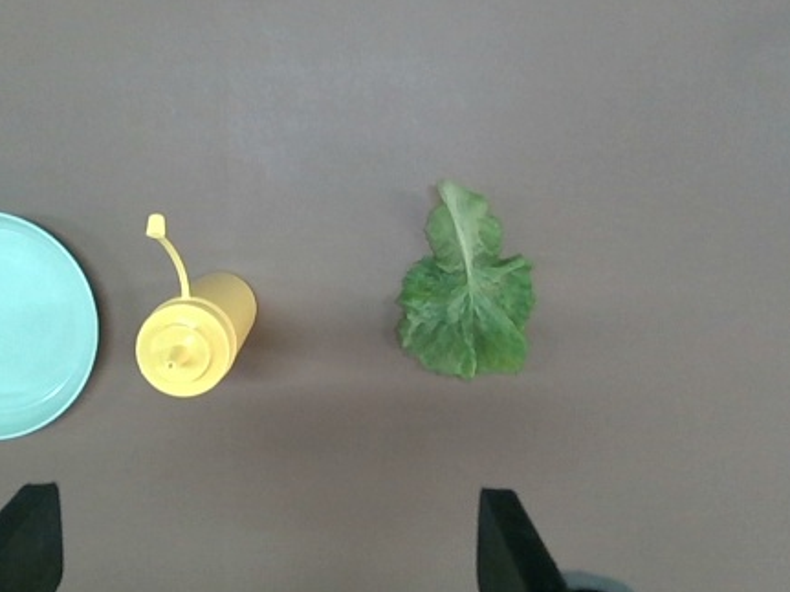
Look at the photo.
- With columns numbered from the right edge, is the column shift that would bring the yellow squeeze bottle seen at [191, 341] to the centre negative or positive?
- Negative
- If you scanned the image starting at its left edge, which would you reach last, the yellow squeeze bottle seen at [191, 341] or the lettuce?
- The lettuce
